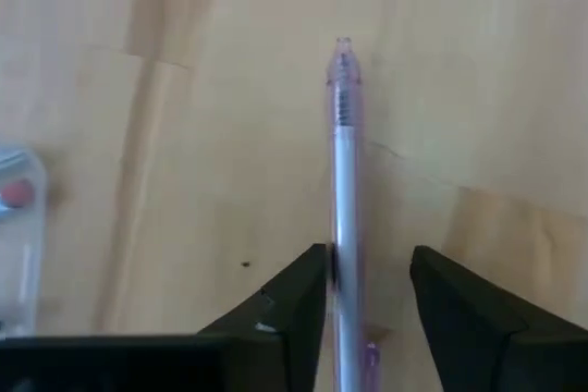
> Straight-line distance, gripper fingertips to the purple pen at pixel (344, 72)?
Approximately 0.056 m
